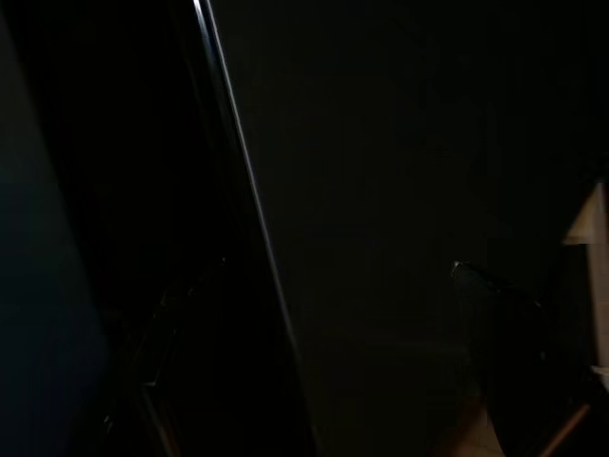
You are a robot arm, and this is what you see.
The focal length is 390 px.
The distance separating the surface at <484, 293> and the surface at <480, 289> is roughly 3 mm.
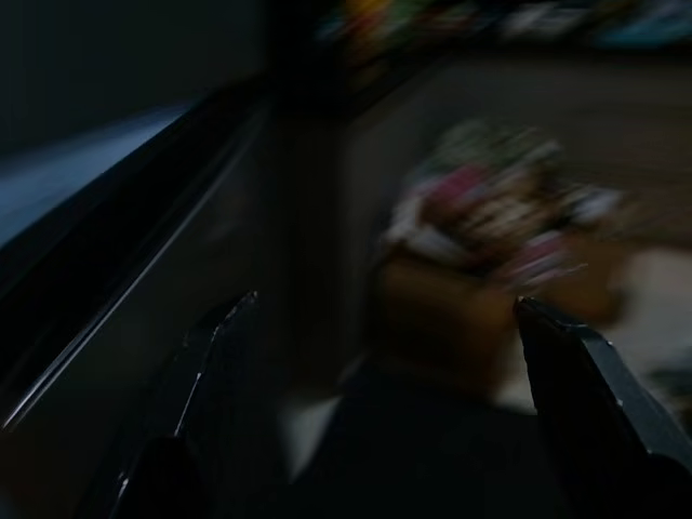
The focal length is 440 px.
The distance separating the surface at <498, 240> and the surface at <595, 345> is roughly 1060 mm.
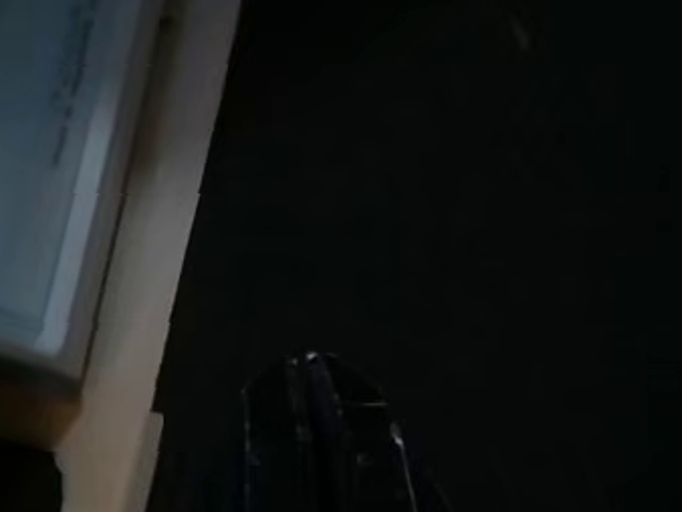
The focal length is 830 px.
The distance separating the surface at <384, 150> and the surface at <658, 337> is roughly 280 mm.
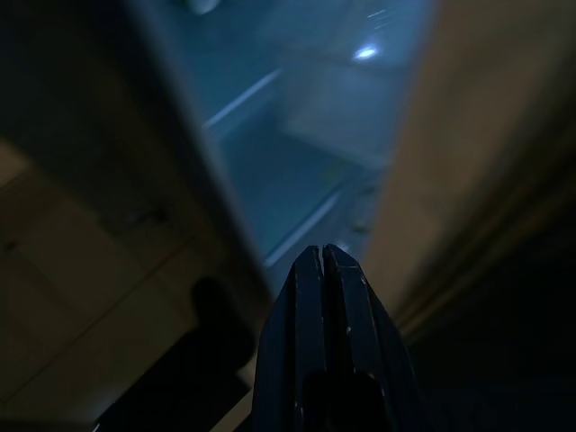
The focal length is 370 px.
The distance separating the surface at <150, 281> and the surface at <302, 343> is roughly 911 mm.
